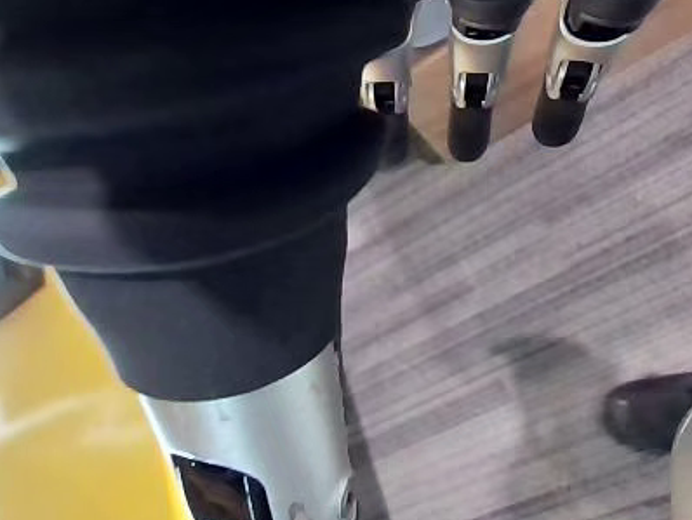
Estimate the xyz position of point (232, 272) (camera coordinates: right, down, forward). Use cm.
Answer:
(-1.3, 0.1, 6.3)

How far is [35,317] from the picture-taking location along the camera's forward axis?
69.8 centimetres

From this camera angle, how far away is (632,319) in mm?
550

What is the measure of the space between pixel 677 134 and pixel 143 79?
65.9 centimetres

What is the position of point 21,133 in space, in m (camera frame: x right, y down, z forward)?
(-0.028, -0.011, 0.050)

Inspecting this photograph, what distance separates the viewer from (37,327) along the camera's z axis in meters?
0.69

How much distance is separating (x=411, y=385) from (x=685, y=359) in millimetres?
310

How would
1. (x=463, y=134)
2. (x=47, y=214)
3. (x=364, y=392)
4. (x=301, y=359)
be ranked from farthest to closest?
(x=364, y=392)
(x=463, y=134)
(x=301, y=359)
(x=47, y=214)

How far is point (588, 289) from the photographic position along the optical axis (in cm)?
57.9

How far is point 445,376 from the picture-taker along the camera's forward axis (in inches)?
25.29

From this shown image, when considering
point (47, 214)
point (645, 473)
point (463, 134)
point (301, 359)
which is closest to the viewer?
point (47, 214)

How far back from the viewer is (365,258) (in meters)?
0.74

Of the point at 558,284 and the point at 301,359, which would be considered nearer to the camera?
the point at 301,359

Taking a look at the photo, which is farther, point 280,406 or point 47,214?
point 280,406

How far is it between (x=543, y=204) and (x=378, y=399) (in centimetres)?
32.2

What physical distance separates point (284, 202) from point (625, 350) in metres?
0.59

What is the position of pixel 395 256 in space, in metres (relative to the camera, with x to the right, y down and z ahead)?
(0.069, -0.006, 0.713)

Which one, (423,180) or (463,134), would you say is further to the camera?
(423,180)

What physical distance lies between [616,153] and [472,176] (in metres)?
0.17

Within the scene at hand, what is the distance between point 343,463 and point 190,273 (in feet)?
0.16

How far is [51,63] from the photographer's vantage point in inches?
1.78

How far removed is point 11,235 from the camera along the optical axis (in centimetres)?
5.6

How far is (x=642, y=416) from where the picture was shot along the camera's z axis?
0.51m
